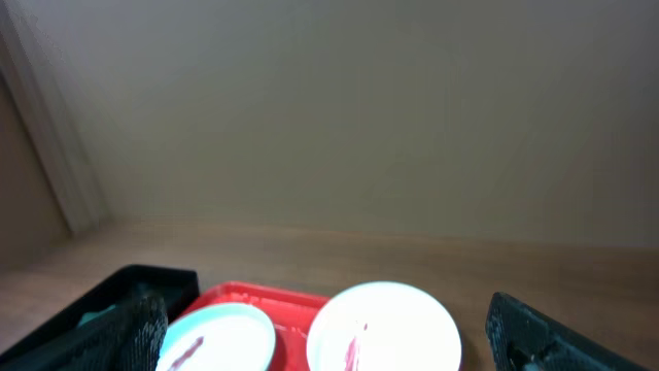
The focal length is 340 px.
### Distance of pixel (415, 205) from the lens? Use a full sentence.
The estimated depth of pixel (415, 205) from the camera is 0.648 metres.

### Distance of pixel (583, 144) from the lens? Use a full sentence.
The estimated depth of pixel (583, 144) from the camera is 0.512 metres.

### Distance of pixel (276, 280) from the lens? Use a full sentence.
The estimated depth of pixel (276, 280) from the camera is 0.597 metres.

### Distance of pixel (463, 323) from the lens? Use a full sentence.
The estimated depth of pixel (463, 323) from the camera is 0.451 metres.

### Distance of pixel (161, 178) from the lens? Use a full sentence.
The estimated depth of pixel (161, 178) from the camera is 0.860 metres.

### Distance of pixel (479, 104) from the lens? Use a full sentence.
The estimated depth of pixel (479, 104) from the camera is 0.541 metres.

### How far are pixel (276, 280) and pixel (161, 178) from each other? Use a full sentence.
Taking depth into account, pixel (276, 280) and pixel (161, 178) are 0.467 metres apart.

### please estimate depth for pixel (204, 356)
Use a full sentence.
The image puts pixel (204, 356) at a depth of 0.455 metres.

